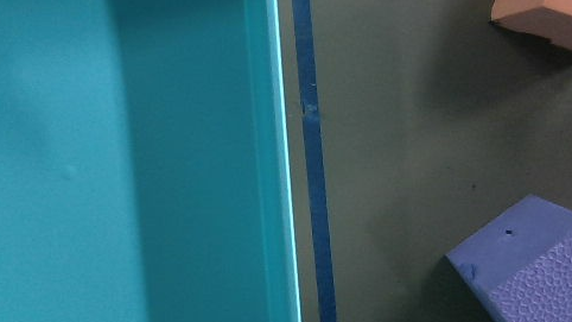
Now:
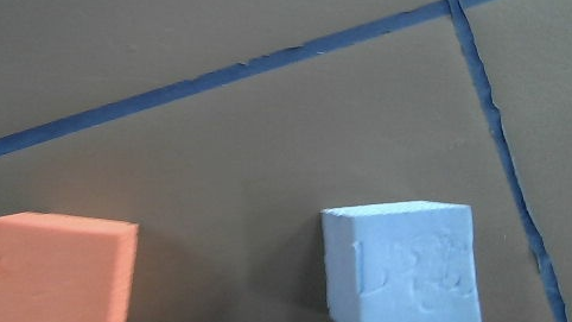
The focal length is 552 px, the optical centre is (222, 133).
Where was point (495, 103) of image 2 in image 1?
out of view
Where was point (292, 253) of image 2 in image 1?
out of view
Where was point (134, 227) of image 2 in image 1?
out of view
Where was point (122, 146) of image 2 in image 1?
out of view
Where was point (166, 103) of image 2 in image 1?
out of view
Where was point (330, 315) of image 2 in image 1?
out of view
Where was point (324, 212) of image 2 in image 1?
out of view
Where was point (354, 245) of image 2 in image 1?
out of view
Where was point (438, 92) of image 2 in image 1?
out of view
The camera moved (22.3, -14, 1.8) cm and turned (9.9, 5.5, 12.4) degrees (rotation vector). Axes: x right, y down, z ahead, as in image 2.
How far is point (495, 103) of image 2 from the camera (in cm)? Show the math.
In image 1: out of view, so can't triangulate
Depth by eye ~ 32.9 cm
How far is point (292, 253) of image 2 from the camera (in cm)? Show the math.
In image 1: out of view, so can't triangulate
Depth by eye ~ 31.7 cm
